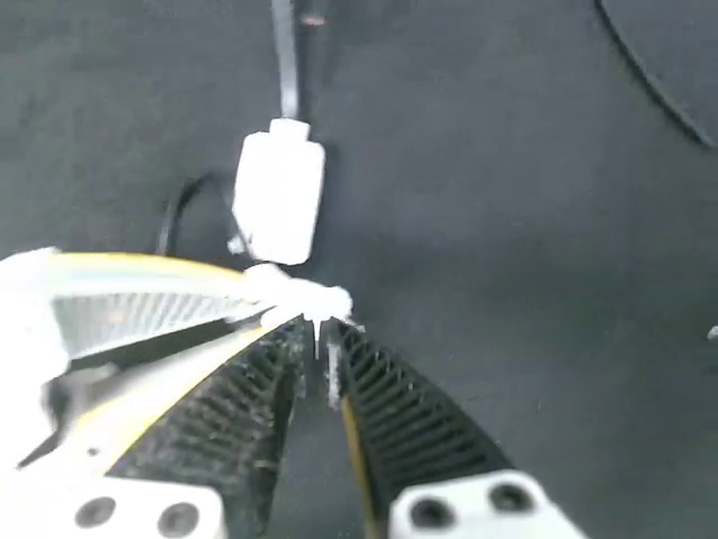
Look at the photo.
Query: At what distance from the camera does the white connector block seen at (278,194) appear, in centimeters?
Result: 20.4 centimeters
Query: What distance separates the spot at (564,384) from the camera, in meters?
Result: 0.244 meters
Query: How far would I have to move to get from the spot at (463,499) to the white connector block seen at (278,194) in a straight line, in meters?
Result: 0.151 meters
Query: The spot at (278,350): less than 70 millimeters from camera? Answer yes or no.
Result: no
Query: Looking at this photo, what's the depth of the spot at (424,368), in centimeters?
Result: 24.0 centimeters
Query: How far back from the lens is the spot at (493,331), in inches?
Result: 9.3 inches
